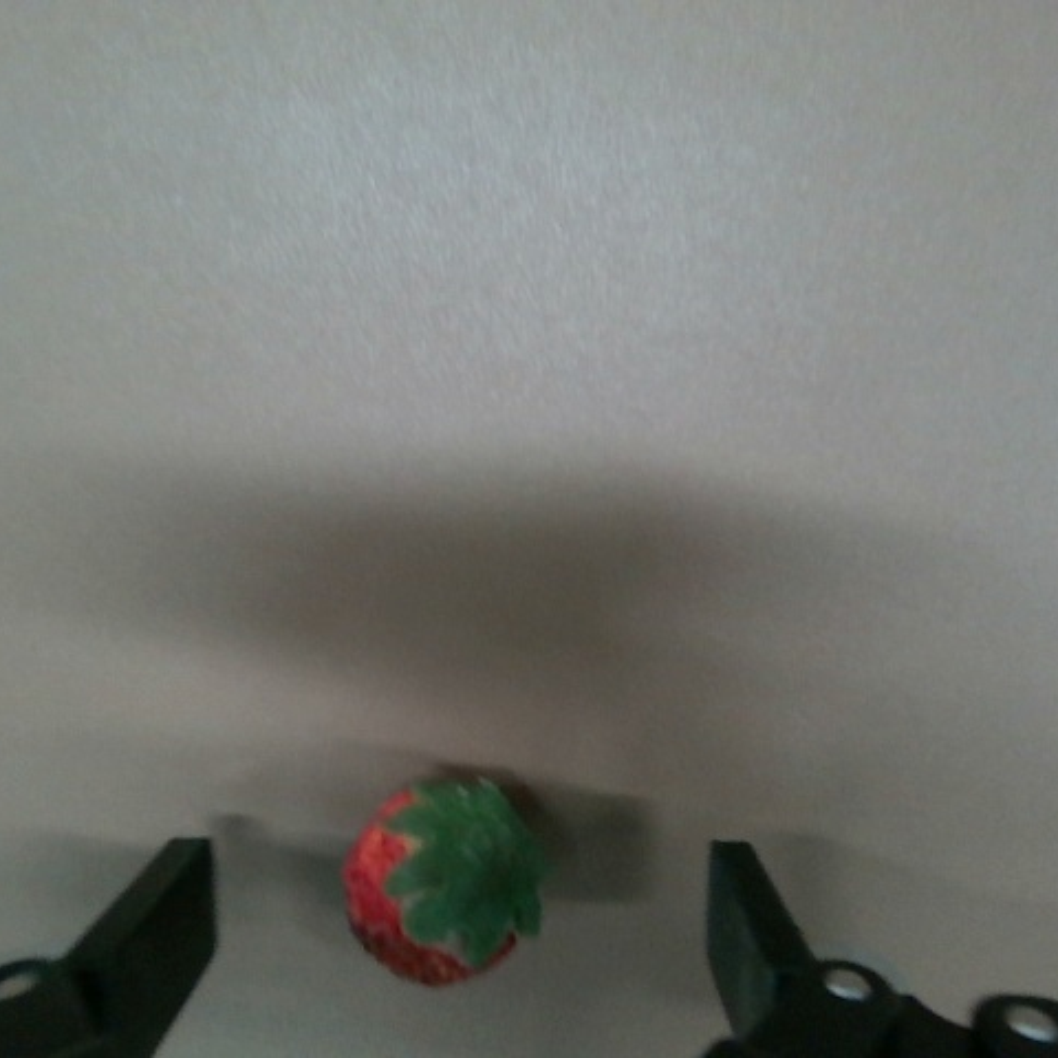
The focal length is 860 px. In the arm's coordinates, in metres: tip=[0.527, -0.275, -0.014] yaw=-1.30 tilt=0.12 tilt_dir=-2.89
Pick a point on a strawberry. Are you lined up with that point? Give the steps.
Strawberry: pixel (446, 880)
Where the gripper would land: (462, 861)
Offset right in the image ≈ 0.000 m
Offset up in the image ≈ 0.014 m, ignoring height (the point only appears below the landing spot because of the viewpoint)
Image right, in the arm's axes = (cos(yaw), sin(yaw)) = (cos(-1.30), sin(-1.30)) = (0.267, -0.964)
Image up, in the arm's axes = (-sin(yaw), cos(yaw)) = (0.964, 0.267)
Move = offset right × image right + offset up × image up = 0.000 × (0.267, -0.964) + 0.014 × (0.964, 0.267) = (0.013, 0.004) m
Target = tip + move = (0.527, -0.275) + (0.013, 0.004) = (0.540, -0.271) m
Length of the move = √(0.013² + 0.004²) = 0.014 m
Lined up (within 0.02 m)? 0.014 < 0.02, so yes
